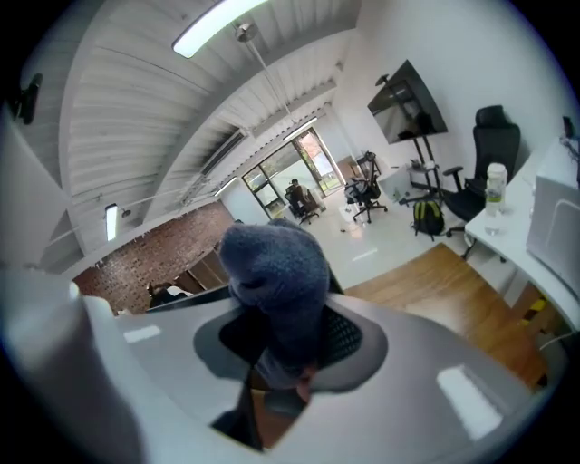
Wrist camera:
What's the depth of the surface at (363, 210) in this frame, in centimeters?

230.3 cm

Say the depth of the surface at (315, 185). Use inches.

193.1 in

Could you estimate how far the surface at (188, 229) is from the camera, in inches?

138.5 in

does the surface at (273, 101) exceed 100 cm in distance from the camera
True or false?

true

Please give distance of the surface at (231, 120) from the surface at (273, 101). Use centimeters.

93.1 cm

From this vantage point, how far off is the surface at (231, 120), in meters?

2.008 m

